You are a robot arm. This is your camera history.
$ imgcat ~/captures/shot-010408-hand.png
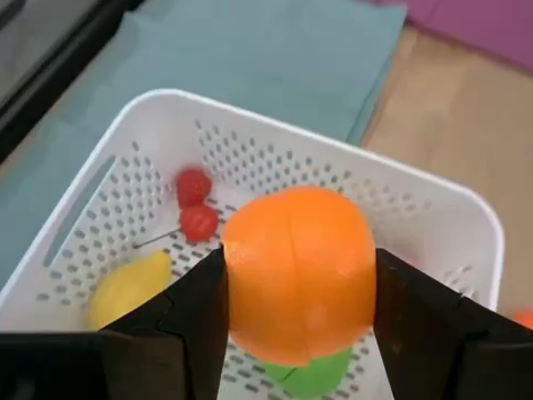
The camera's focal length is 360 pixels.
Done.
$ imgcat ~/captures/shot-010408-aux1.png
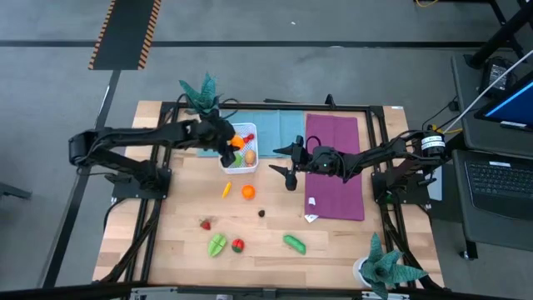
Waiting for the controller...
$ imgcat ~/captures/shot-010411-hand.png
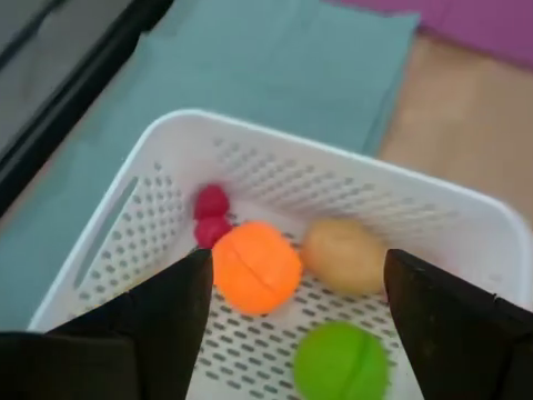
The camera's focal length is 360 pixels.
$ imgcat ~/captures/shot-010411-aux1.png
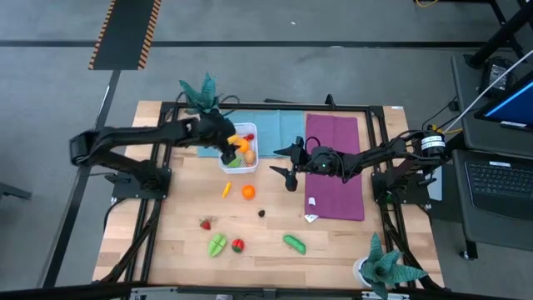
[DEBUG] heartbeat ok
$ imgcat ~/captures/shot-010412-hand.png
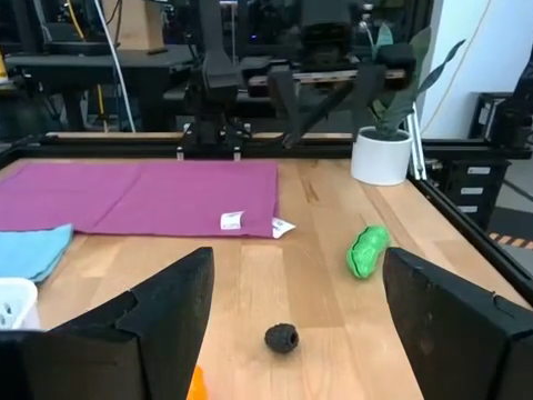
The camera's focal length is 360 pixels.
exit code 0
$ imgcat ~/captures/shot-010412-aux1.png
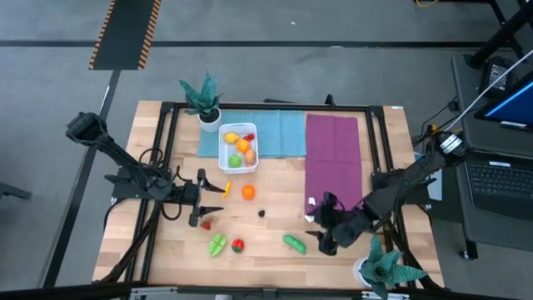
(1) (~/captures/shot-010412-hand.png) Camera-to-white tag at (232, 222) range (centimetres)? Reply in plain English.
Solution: Roughly 45.3 cm from the viewpoint.
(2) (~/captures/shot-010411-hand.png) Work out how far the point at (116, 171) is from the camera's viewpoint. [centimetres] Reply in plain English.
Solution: Approximately 27.4 cm.
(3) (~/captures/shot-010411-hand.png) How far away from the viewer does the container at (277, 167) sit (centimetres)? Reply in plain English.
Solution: I'd estimate 20.8 cm.
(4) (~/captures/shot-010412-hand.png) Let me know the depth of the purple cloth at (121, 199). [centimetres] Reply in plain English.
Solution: Looks like 52.8 cm.
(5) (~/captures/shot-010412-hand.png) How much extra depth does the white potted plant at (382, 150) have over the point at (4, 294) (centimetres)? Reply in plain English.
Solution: Close to 34.4 cm.
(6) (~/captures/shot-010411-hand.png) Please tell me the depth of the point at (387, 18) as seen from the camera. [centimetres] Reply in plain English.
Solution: The depth is 32.5 cm.
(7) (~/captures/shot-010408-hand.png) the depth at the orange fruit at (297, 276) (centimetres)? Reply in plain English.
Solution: Around 8.5 cm.
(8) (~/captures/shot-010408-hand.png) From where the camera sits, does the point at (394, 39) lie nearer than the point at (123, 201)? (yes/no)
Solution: no
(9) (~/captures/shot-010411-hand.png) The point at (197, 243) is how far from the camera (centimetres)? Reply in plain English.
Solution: About 24.9 cm.
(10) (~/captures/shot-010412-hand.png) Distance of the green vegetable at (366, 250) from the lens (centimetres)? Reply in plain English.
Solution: 37.9 cm, roughly.
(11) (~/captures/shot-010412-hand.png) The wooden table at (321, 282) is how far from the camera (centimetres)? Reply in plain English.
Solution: It's 36.7 cm away.
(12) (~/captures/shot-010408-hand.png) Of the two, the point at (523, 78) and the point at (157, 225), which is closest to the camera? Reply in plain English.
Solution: Looks like the point at (157, 225).
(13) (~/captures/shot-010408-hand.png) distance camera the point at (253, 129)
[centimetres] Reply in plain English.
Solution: 19.1 cm, roughly.
